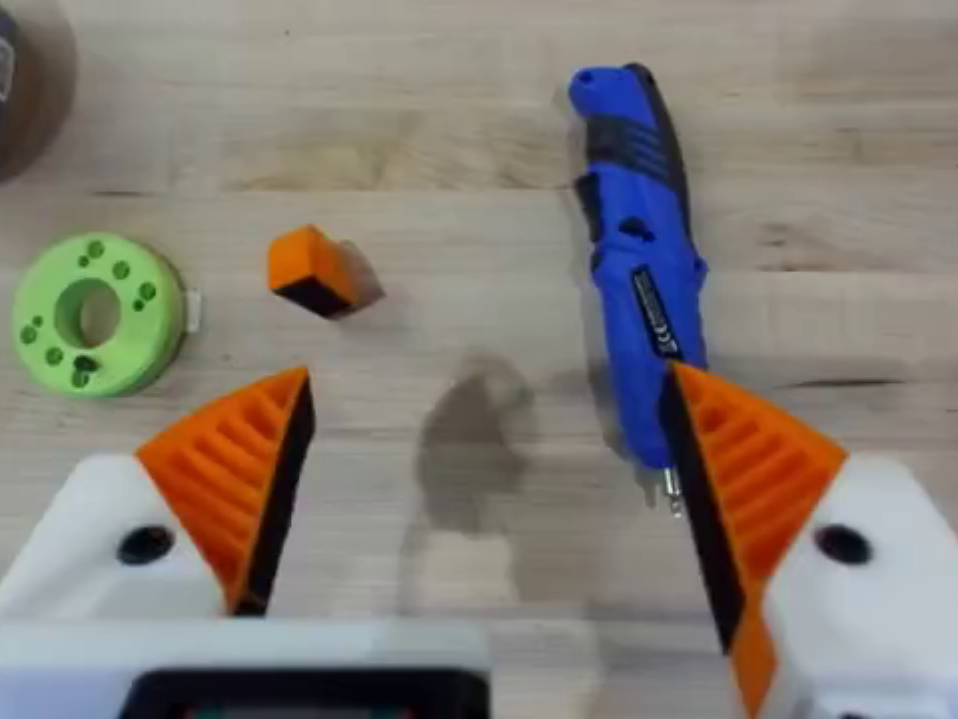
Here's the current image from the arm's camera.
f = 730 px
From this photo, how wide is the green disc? About 9.3 cm
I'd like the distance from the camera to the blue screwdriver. About 34.7 cm
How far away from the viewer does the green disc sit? About 40.5 cm
